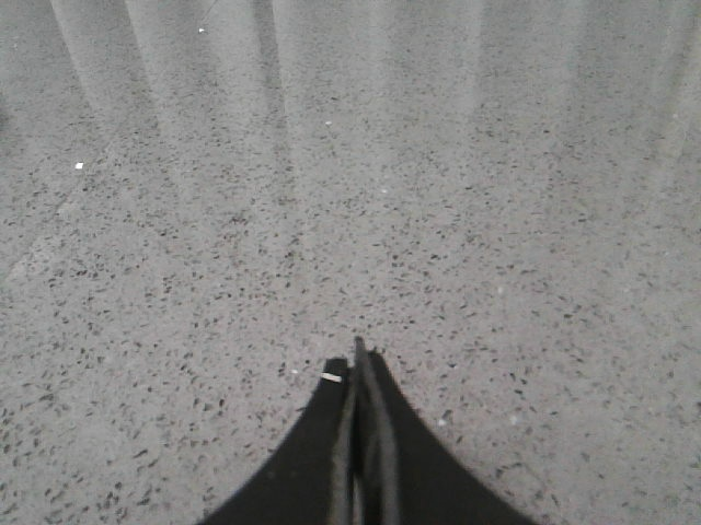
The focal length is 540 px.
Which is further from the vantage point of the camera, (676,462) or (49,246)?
(49,246)

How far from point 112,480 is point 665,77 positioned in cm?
36.5

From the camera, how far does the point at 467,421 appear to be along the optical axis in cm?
15.1

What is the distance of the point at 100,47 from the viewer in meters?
0.433

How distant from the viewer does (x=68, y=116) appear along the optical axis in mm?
327

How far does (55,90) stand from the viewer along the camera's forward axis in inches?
14.29

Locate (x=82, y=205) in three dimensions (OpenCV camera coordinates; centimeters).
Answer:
(-12.1, -2.0, 24.8)

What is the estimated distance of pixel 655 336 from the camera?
17.2 cm

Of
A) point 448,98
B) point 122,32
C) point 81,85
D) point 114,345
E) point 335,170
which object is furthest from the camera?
point 122,32

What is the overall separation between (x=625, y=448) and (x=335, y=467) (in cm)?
10.4

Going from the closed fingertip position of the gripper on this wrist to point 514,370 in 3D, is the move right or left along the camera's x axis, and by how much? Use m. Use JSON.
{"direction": "right", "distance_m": 0.048}

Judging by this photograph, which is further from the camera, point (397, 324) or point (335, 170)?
point (335, 170)

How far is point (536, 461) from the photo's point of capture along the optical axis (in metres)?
0.141

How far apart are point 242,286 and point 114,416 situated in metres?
0.062

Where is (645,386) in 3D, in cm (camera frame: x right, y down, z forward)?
(8.6, 4.0, 15.7)

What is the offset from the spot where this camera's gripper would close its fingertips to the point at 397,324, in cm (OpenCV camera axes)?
(1.4, -0.7, 6.5)

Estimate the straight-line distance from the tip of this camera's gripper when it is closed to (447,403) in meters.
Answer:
0.048

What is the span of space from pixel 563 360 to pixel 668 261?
0.069 metres

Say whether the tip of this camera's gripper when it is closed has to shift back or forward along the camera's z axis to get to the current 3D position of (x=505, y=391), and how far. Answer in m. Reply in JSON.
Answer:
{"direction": "forward", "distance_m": 0.042}

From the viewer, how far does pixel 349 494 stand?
0.228 feet

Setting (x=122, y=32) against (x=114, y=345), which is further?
(x=122, y=32)

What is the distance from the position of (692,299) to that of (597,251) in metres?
0.035

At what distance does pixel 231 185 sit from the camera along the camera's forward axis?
0.257 m

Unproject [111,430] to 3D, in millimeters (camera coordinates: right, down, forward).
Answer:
(-67, 51, 153)

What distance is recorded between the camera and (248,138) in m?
0.296

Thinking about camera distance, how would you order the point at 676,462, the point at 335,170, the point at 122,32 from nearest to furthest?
the point at 676,462
the point at 335,170
the point at 122,32

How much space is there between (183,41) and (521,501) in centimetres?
41.9
